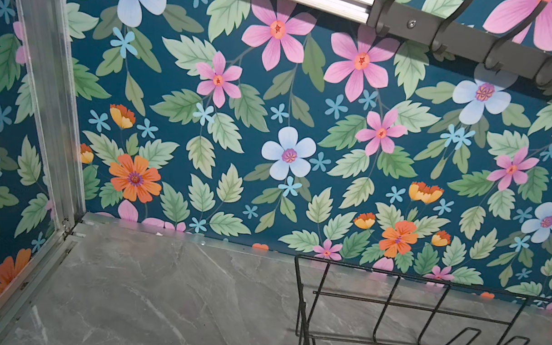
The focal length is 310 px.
[request] From this vantage point, how far off is the surface at (385, 89), in cm? Digits only.
[reply] 46.2
[request] is the surface at (32, 194) further away than 30cm from cam
Answer yes or no.
[reply] Yes
[request] Tell me the distance from the viewpoint to the surface at (303, 7). In cm, please. Digits only.
[reply] 41.2
[request] Please tell me the depth of the surface at (87, 222) as seen from the camera. In cm, please. Digits only.
[reply] 53.3
[request] In the actual world, the surface at (261, 339) is how far from the surface at (32, 194), in cm? Digits only.
[reply] 40.8
[request] Distance between the surface at (303, 7) and the surface at (505, 67) please
In cm, please. Digits only.
[reply] 26.8
[request] Could you estimate how far the surface at (332, 327) is from the camera, in cm? Digits only.
[reply] 46.2
